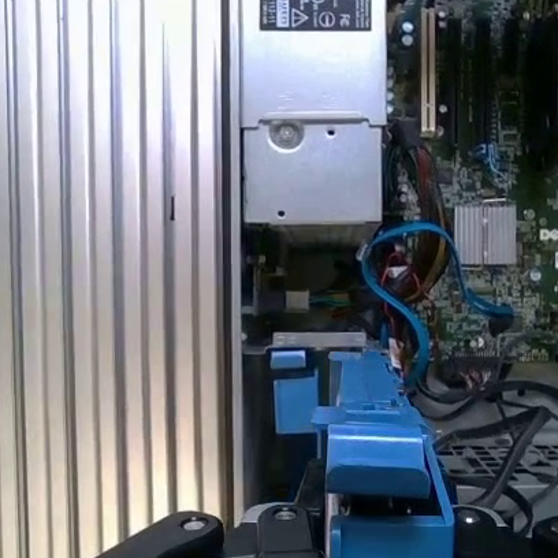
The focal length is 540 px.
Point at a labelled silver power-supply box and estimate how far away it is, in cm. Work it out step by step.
Location: (313, 34)
Opposite edges: (241, 111), (384, 111)
Span in the image = 384 − 241 = 143 px
Real span ≈ 6.4 cm
Depth = focal length × real span ÷ span in the image = 540 × 6.4 ÷ 143 = 24.2 cm
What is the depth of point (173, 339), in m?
0.405
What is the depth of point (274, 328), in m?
0.282
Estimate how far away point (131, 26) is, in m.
0.399
